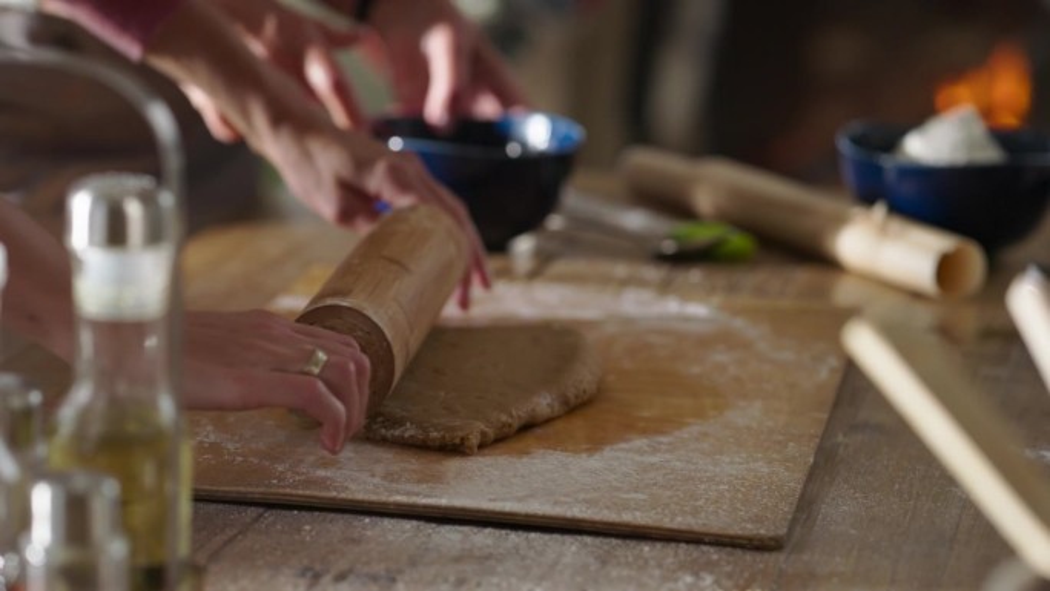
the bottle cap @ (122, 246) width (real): 5 centimetres
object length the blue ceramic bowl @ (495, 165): 15 centimetres
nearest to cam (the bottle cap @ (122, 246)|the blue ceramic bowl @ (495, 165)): The bottle cap
